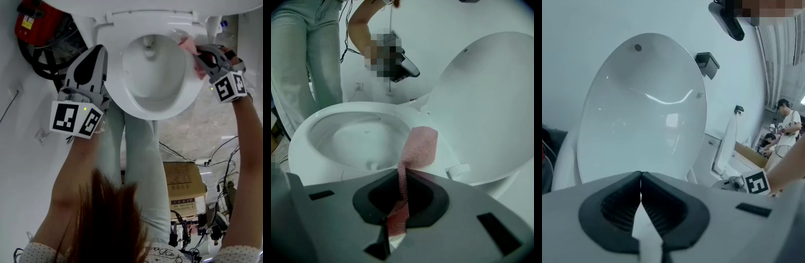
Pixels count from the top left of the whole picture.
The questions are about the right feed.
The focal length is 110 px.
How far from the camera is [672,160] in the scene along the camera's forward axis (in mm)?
336

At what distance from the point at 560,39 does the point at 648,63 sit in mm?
439

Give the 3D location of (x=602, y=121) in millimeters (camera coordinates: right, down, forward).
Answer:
(-113, -15, 147)

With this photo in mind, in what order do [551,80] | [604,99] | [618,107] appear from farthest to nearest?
1. [551,80]
2. [618,107]
3. [604,99]

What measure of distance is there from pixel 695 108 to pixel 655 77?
7.13 inches

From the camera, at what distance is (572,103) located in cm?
32.1

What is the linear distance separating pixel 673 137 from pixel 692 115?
0.10 m

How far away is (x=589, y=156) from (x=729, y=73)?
4.463 feet

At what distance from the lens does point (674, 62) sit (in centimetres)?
24.6

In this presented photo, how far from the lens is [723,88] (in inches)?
42.63

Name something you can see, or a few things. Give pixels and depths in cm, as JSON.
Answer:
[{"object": "raised lid", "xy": [644, 110], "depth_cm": 21.9}]

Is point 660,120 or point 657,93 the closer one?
point 657,93

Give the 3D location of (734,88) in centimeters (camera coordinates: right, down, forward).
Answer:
(77.7, -49.6, 127.0)

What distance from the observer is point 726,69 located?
98.8 cm

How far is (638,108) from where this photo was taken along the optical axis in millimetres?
204

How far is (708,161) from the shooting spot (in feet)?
2.57

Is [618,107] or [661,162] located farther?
[661,162]

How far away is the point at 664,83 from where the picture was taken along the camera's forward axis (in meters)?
0.24
